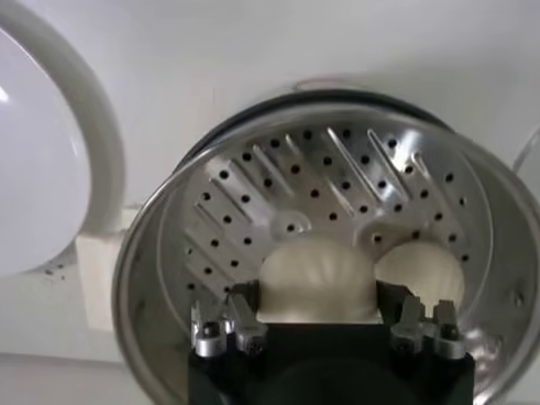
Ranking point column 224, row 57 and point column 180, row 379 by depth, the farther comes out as point column 224, row 57.
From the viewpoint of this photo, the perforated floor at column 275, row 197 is 282 mm away.
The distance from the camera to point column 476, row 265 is 295 mm.
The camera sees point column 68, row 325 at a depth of 538 mm.
